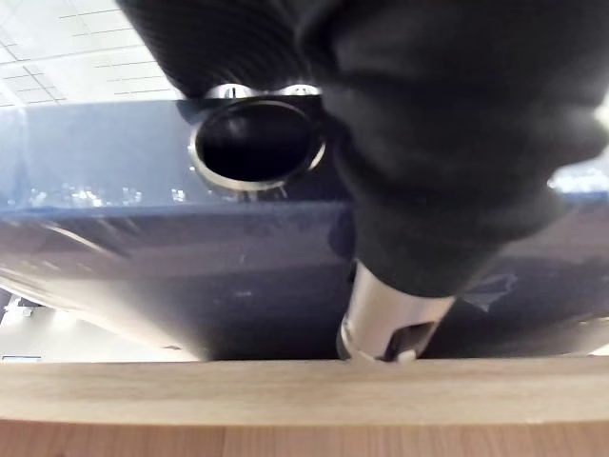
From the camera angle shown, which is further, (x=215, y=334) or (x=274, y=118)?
(x=215, y=334)

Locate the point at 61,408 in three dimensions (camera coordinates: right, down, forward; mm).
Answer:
(-62, 42, 70)

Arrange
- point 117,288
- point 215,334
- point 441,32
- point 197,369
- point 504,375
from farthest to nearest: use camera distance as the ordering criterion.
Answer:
point 215,334, point 117,288, point 197,369, point 504,375, point 441,32

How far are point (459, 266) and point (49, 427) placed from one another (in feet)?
0.331

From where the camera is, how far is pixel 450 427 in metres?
0.055

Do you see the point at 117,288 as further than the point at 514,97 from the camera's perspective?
Yes

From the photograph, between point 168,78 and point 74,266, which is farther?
point 74,266

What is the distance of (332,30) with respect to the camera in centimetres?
4.4

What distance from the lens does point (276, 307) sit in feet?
0.343

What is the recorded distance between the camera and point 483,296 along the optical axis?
0.345 feet

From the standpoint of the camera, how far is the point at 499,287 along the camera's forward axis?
0.100 metres

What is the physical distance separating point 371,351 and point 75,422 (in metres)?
0.074

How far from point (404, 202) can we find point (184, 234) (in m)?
0.058

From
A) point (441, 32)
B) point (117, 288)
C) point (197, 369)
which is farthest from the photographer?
point (117, 288)

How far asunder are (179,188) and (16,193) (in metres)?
0.059

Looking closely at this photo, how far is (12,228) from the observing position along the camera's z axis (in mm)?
95

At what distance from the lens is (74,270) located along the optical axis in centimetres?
11.9

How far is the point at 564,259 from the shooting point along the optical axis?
8.7cm

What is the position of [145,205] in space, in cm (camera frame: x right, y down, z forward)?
(-4.4, -0.8, 7.6)

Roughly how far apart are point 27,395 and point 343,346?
88 millimetres

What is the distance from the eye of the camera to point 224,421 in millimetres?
63

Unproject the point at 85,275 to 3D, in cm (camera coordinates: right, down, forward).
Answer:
(-9.3, 1.6, 11.8)

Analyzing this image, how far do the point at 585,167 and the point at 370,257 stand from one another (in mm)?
55
